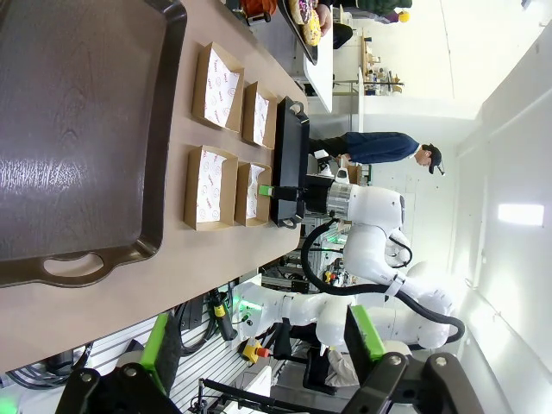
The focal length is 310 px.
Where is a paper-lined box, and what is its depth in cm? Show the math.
Position in the image: (210, 203)
Endpoints: (207, 229), (214, 147)
Size in pixels = sqrt((214 - 207)**2 + (229 - 147)**2) = 82 px
Actual size ~ 15.7 cm
Distance = focal length * actual size / size in pixels = 310 * 15.7 / 82 = 59.4 cm
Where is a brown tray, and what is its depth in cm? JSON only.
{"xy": [89, 66], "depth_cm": 29.7}
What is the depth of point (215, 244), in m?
0.634
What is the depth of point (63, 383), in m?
0.368
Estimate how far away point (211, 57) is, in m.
0.525
